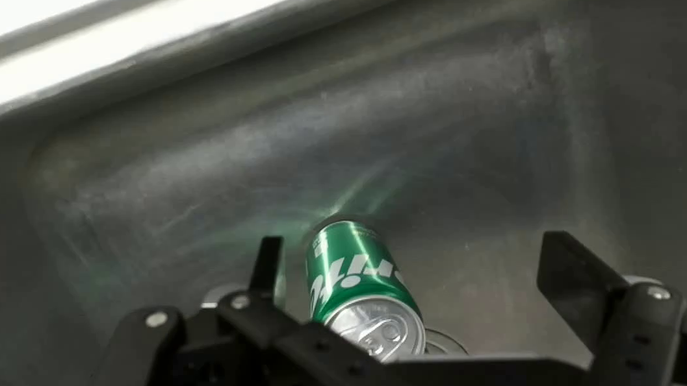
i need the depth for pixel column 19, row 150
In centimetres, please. 25.3 centimetres
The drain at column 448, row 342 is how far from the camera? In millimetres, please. 364 millimetres
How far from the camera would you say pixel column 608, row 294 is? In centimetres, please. 12.4 centimetres
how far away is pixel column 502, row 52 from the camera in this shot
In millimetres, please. 304 millimetres
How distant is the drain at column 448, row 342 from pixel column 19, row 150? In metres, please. 0.312 metres
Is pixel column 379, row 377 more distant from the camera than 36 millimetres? yes
